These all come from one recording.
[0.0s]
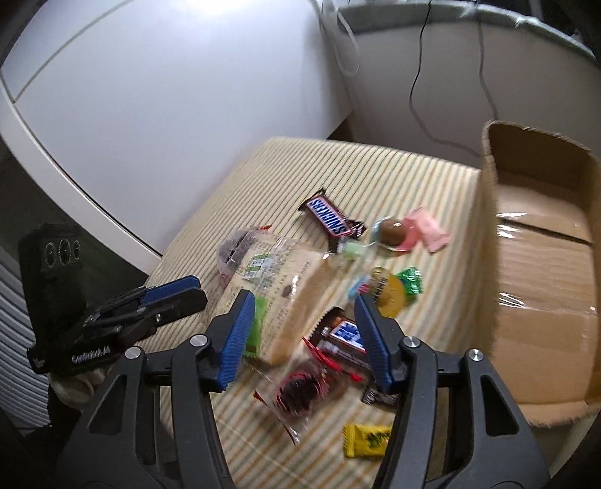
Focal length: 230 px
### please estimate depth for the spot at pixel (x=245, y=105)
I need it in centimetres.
37 cm

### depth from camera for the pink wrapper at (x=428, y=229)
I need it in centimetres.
18 cm

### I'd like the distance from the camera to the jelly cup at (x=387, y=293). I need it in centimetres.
15 cm

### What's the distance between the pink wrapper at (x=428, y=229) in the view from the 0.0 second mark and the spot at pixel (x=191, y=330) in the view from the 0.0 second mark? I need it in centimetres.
25 cm

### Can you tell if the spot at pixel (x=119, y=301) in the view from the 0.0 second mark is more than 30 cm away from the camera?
No

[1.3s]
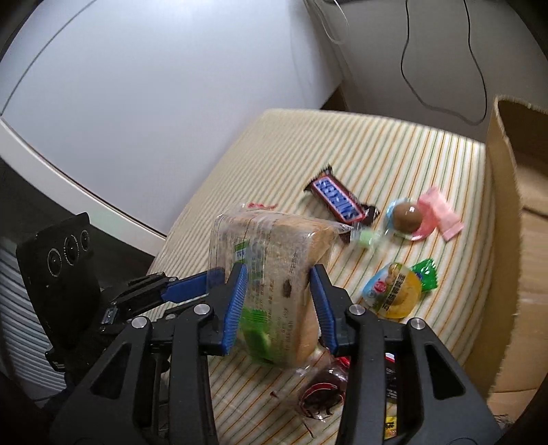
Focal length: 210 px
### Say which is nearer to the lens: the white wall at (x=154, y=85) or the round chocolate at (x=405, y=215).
The round chocolate

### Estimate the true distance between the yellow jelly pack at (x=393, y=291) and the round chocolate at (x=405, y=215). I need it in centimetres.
6 cm

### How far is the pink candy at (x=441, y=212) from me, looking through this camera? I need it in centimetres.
13 cm

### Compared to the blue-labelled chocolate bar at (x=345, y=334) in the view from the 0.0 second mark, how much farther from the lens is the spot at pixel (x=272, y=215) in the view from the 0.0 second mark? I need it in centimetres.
11 cm

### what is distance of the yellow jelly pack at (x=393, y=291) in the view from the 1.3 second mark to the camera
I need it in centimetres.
11 cm

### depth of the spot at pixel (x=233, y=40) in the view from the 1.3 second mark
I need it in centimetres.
27 cm

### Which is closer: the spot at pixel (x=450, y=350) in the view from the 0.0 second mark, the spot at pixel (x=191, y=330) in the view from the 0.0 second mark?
The spot at pixel (x=450, y=350) in the view from the 0.0 second mark

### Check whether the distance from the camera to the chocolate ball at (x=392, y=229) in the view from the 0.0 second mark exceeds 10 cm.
Yes

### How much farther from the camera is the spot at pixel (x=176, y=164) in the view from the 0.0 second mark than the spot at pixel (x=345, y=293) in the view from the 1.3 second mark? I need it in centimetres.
24 cm

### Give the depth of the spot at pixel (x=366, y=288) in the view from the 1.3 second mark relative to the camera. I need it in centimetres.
13 cm

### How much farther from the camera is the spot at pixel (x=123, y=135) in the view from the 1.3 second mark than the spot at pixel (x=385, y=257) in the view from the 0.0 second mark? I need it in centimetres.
5 cm

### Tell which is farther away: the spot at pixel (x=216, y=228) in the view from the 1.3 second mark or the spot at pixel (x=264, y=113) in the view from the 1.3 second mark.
The spot at pixel (x=264, y=113) in the view from the 1.3 second mark

